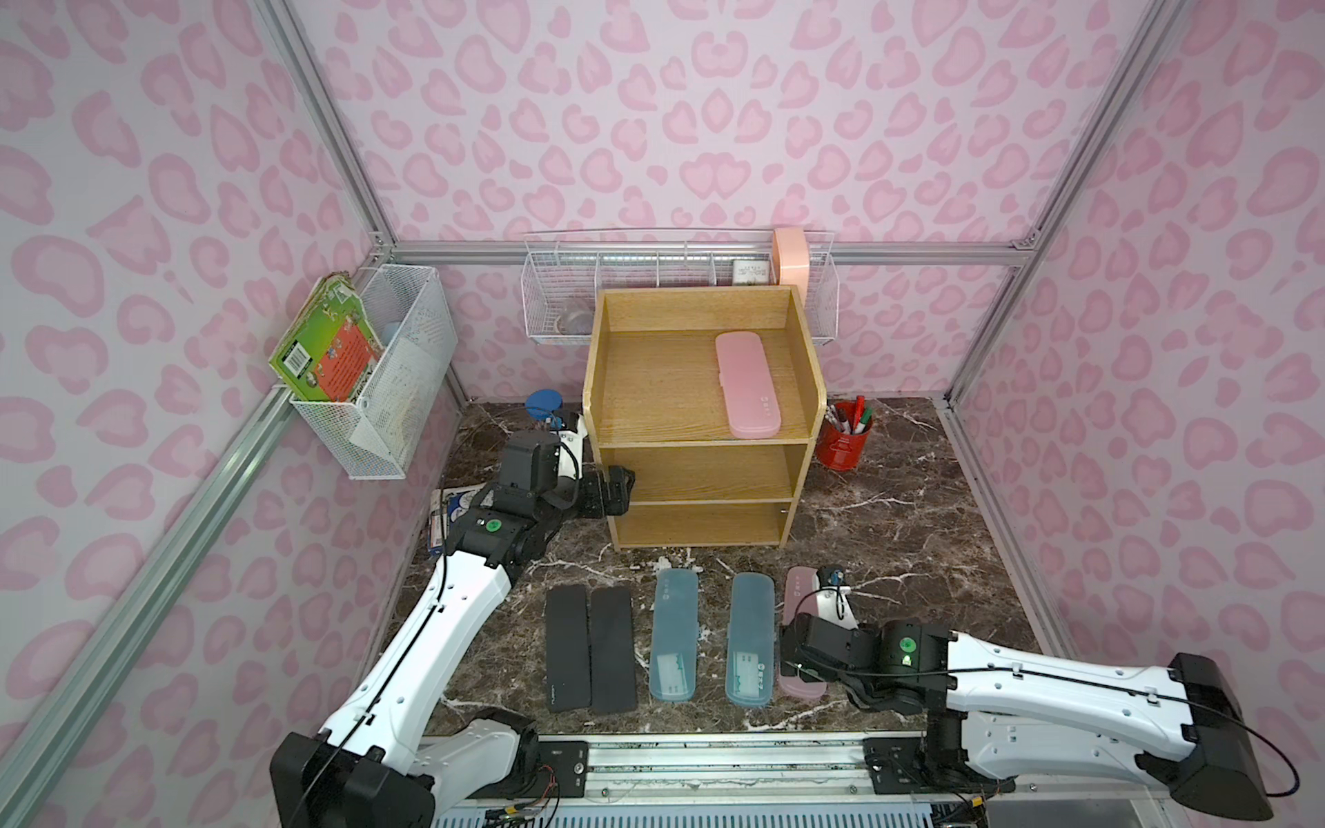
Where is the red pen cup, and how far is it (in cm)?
(840, 444), 105.8 cm
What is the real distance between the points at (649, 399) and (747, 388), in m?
0.151
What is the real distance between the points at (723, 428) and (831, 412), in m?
0.339
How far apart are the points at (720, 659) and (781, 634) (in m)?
0.195
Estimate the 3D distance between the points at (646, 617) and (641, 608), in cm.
2.1
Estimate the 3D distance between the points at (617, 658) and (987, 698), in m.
0.546
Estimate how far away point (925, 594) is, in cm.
92.1
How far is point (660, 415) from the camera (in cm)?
76.3
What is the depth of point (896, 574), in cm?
94.7
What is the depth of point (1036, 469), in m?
1.011
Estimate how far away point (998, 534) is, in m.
1.019
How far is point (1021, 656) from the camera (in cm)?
49.2
